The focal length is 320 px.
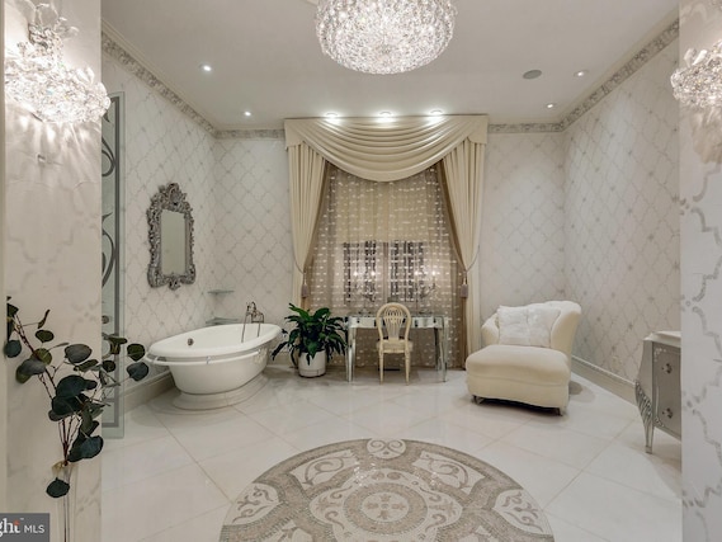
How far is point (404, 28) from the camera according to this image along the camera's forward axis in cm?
172

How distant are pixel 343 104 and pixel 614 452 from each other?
159 inches

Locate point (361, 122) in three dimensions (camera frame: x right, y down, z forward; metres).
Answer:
(0.01, -1.89, 4.04)

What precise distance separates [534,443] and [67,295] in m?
2.77

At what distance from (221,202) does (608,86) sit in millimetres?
4650

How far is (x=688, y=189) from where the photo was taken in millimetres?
932

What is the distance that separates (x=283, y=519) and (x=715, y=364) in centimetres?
184

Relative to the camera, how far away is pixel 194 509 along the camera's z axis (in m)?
1.68

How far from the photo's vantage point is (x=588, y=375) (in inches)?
137

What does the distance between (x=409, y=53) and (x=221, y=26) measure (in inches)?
66.4

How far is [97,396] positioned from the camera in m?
1.19

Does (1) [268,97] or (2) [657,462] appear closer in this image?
(2) [657,462]

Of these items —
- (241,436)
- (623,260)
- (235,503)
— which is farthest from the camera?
(623,260)

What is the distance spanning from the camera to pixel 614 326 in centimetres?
314

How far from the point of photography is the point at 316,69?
120 inches

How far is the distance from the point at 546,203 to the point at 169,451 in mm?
4659

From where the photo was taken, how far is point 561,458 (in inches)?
81.3

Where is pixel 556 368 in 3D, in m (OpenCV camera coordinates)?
(1.64, 0.82, 2.62)

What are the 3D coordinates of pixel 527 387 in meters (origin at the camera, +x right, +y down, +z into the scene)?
(1.44, 1.00, 2.70)

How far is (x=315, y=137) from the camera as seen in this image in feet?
13.3

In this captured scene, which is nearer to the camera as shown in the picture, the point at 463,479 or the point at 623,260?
the point at 463,479

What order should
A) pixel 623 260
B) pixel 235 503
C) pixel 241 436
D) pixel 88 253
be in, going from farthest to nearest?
pixel 623 260 > pixel 241 436 > pixel 235 503 > pixel 88 253

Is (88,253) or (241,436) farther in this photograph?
(241,436)
